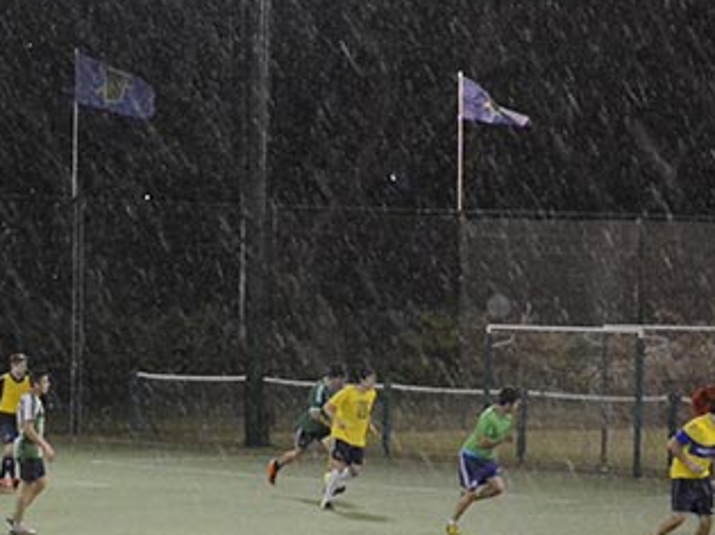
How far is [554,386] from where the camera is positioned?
42.6m

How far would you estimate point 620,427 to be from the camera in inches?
1729

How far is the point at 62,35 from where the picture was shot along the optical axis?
187 ft

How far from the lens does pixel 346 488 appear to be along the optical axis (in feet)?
100

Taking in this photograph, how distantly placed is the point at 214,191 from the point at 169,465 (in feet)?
83.9

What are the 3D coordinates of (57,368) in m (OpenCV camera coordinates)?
(-6.03, 2.04, 51.50)

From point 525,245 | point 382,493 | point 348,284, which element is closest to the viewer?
point 382,493

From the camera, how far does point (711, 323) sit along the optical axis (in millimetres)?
47076

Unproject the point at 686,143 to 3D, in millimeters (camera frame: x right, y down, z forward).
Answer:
(8065, -3041, 61835)

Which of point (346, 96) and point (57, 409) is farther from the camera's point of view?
point (346, 96)

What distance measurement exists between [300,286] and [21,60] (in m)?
8.48

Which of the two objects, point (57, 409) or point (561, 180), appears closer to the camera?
point (57, 409)

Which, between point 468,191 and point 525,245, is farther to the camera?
point 468,191

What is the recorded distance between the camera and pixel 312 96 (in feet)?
197

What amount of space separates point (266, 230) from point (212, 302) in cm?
1736

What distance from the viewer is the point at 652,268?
46959 millimetres

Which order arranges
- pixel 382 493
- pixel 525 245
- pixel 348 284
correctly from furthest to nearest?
1. pixel 348 284
2. pixel 525 245
3. pixel 382 493

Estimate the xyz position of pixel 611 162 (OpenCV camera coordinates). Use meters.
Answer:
(6.20, -2.58, 61.66)

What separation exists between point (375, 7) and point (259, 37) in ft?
71.5

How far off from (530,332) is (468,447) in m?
17.5

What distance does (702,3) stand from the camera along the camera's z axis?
59892 millimetres

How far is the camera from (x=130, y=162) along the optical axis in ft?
195

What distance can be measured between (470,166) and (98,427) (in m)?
19.9
